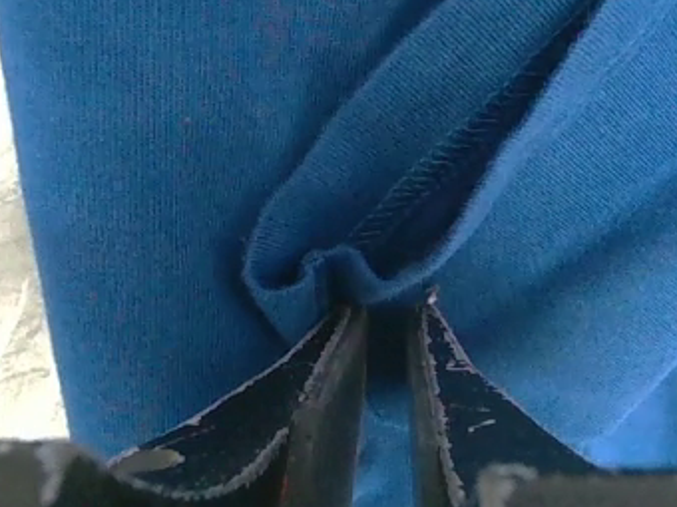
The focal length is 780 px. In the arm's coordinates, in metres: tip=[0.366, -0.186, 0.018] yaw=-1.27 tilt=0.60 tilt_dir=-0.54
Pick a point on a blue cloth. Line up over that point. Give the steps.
Blue cloth: pixel (542, 30)
Where the gripper would land: (382, 318)
Gap right in the picture: about 0.023 m
Gap up in the picture: about 0.055 m
Picture right, in the arm's axes = (cos(yaw), sin(yaw)) = (cos(-1.27), sin(-1.27)) = (0.296, -0.955)
Picture up, in the arm's axes = (-sin(yaw), cos(yaw)) = (0.955, 0.296)
Move = gap right * picture right + gap up * picture up = 0.023 * (0.296, -0.955) + 0.055 * (0.955, 0.296) = (0.059, -0.006) m
New position = tip + move = (0.366, -0.186) + (0.059, -0.006) = (0.425, -0.192) m
Distance to move = sqrt(0.059^2 + (-0.006)^2) = 0.059 m
Lined up before moving (within 0.02 m)? 0.059 >= 0.02, so no
